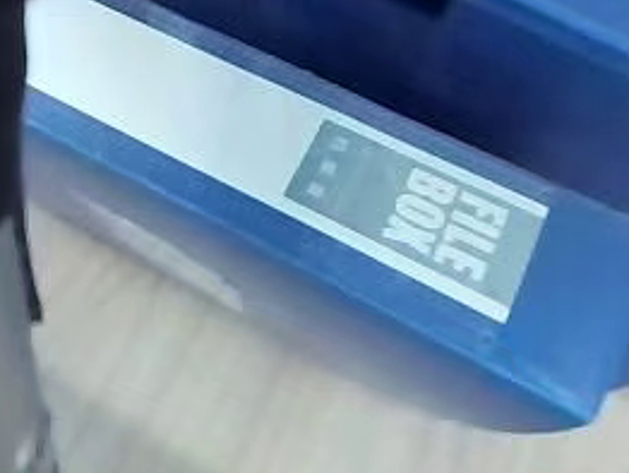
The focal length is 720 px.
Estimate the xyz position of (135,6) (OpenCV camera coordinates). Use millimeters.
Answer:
(-41, -54, 162)

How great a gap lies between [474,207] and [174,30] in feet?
0.244

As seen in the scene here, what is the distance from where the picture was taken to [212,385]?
0.370 metres

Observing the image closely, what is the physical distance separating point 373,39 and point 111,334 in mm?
222

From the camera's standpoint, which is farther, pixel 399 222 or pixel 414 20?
pixel 414 20

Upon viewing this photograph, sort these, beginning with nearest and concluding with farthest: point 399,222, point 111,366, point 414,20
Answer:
point 399,222
point 414,20
point 111,366

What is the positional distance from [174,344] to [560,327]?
0.250 metres

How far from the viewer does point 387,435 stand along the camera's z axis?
1.266 feet

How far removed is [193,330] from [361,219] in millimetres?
241

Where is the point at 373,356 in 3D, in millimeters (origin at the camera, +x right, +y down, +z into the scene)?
(13, 29, 193)

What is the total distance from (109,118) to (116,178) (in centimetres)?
1.3

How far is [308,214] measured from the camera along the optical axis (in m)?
0.149

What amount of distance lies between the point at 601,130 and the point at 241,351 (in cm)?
22.2

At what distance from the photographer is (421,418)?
15.42 inches

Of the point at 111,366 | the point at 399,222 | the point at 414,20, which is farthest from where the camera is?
the point at 111,366

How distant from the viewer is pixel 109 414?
0.351 metres

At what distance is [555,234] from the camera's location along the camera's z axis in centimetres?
15.6

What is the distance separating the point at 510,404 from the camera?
16.2 cm

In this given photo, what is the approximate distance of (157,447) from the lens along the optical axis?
13.89 inches

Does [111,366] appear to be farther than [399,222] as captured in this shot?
Yes

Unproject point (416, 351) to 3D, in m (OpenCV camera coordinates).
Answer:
(0.020, 0.023, 0.163)

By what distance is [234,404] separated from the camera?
0.370 m
